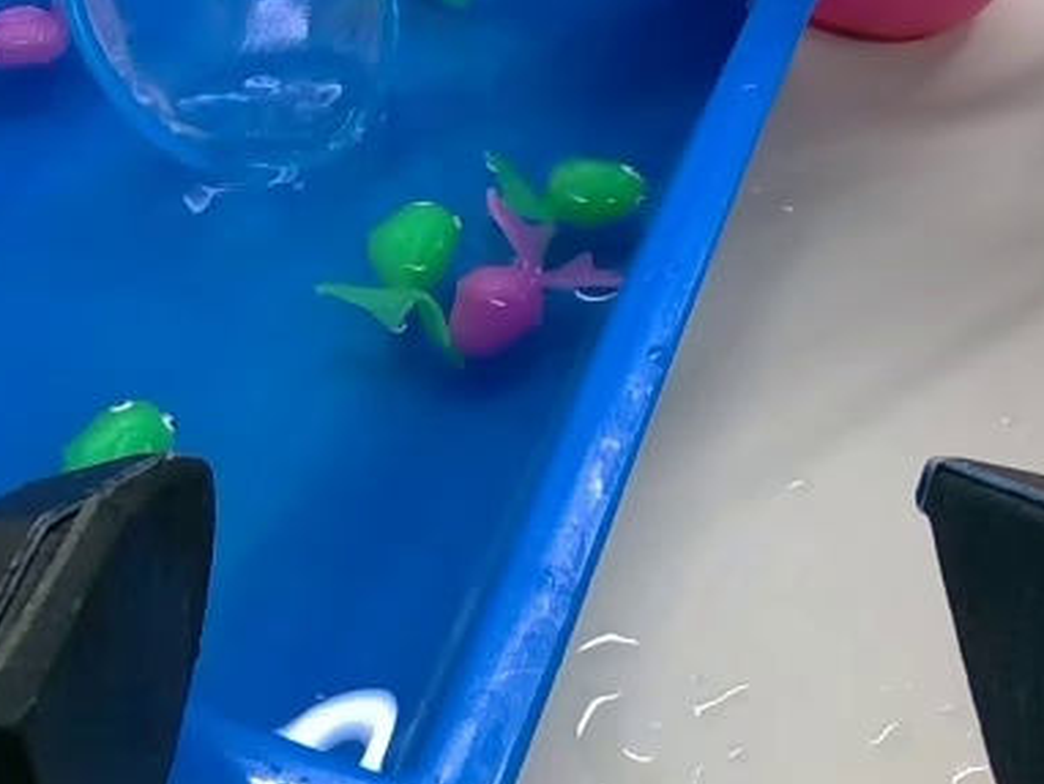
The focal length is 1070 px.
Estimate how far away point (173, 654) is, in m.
0.087
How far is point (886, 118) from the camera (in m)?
0.321
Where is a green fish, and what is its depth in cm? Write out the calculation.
Pixel: (124, 432)
Opposite edges: (74, 441), (174, 421)
Size in pixels = sqrt((174 - 74)^2 + (441 - 421)^2) = 102 px
True size ≈ 1.8 cm
Distance from the camera = focal length * true size / size in pixels = 1070 * 1.8 / 102 = 18.9 cm
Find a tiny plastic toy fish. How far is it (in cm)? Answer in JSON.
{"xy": [501, 299], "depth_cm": 21.7}
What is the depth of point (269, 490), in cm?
20.8
